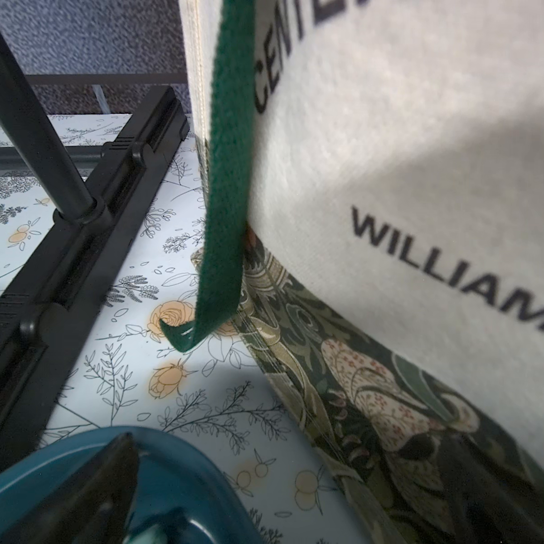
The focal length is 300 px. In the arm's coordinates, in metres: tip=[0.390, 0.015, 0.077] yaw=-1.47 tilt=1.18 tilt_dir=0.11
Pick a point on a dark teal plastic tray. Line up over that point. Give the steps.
Dark teal plastic tray: at (1, 481)
Where the gripper would land: (290, 486)
Error right in the image ≈ -0.085 m
Error up in the image ≈ -0.008 m
Image right, in the arm's axes = (cos(yaw), sin(yaw)) = (cos(-1.47), sin(-1.47)) = (0.101, -0.995)
Image up, in the arm's axes = (-sin(yaw), cos(yaw)) = (0.995, 0.101)
Move = error right * image right + error up * image up = -0.085 * (0.101, -0.995) + (-0.008) * (0.995, 0.101) = (-0.017, 0.084) m
Goal = tip + move = (0.390, 0.015) + (-0.017, 0.084) = (0.373, 0.099) m
Distance to move = sqrt((-0.017)^2 + 0.084^2) = 0.086 m
Lined up to begin with (within 0.02 m)? 0.086 >= 0.02, so no
